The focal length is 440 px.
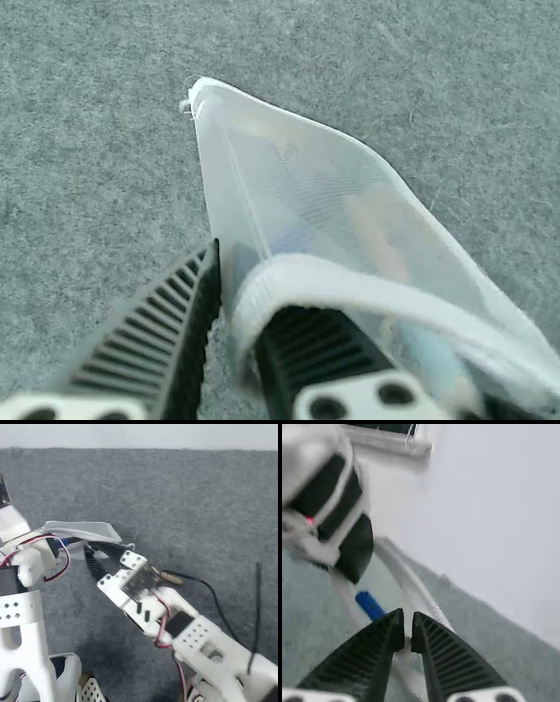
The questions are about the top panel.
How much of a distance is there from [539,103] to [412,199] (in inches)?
6.34

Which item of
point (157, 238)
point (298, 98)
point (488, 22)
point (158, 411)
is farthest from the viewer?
point (488, 22)

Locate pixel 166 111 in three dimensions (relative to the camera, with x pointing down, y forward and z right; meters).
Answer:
(-0.070, 0.311, -0.082)

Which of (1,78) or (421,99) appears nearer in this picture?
(1,78)

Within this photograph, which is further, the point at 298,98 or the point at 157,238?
the point at 298,98

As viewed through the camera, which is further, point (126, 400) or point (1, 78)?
point (1, 78)

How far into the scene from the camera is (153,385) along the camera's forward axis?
3.15 inches

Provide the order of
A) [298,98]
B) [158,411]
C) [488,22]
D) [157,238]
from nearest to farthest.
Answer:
[158,411], [157,238], [298,98], [488,22]

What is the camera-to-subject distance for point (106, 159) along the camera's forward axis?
0.960 ft

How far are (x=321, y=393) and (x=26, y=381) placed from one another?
0.779ft

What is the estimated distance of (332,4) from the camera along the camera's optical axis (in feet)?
1.214

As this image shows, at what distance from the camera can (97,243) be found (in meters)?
0.276

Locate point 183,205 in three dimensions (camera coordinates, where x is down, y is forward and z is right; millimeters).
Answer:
(-3, 295, -65)

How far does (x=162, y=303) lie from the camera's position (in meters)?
0.099

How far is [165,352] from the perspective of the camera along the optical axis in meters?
0.087

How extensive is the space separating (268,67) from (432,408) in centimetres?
30.6

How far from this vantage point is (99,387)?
0.079 metres

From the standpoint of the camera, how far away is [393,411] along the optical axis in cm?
7.2

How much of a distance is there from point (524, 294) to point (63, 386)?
33.5 cm

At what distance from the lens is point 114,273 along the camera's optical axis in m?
0.273

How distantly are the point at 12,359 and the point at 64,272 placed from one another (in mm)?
55

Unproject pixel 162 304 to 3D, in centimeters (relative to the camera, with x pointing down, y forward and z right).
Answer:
(2.1, 9.9, -2.7)

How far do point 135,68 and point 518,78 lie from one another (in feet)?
1.064
